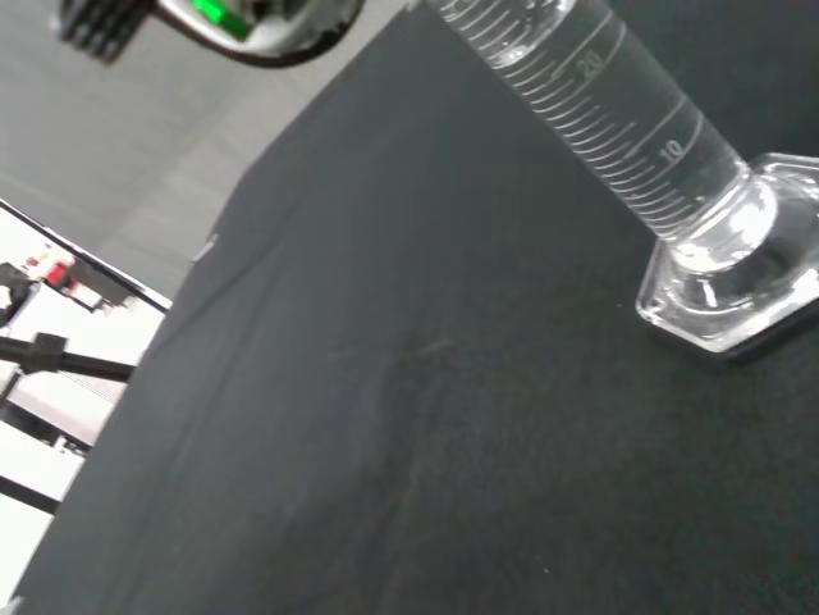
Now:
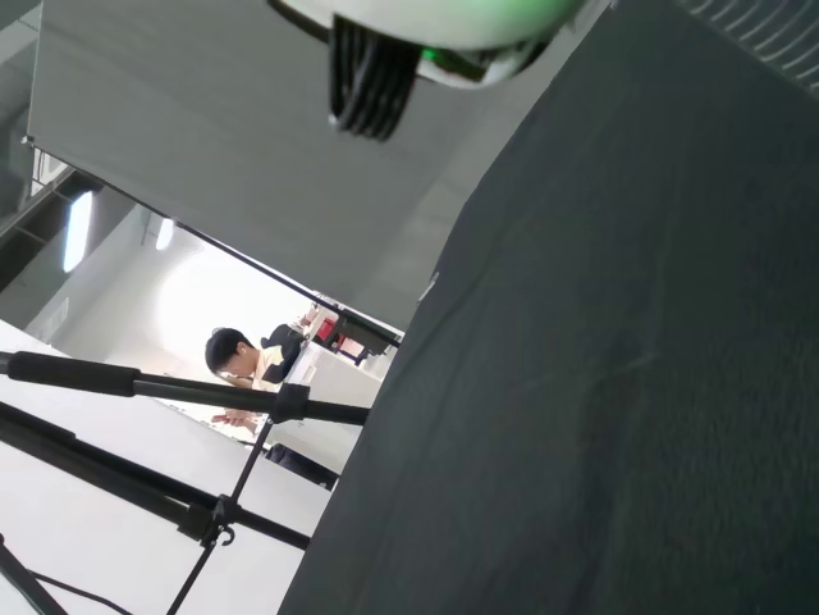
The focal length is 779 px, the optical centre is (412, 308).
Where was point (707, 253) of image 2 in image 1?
[494, 264]
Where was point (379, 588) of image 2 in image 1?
[161, 538]
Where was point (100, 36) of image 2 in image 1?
out of view
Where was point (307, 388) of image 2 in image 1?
[64, 339]
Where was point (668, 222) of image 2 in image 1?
[462, 231]
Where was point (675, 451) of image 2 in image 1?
[464, 421]
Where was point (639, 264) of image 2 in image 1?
[435, 263]
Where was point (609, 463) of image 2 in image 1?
[407, 428]
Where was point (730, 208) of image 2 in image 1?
[514, 230]
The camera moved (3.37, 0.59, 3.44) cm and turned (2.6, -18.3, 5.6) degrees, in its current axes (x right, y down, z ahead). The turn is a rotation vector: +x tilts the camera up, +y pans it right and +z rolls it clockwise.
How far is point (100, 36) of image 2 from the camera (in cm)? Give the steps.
Same point in image 1: out of view, so can't triangulate
Depth by eye ≈ 177.2 cm
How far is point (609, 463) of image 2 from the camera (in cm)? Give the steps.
Same point in image 1: (407, 428)
Lens distortion: small
With the camera's turn undone = (407, 428) rotated by (-2.6, 18.3, -5.6) degrees = (679, 459)
Disparity in x = 679 − 609 = 70 px
Pixels from centre = 679 − 412 = 267 px
Depth = (focal length × move right − pixels from centre × move ahead) ÷ disparity = (779 × 3.37 − 267 × 3.44) ÷ 70 = (2625.23 − 918.48) ÷ 70 = 1706.75 ÷ 70 = 24.4 cm
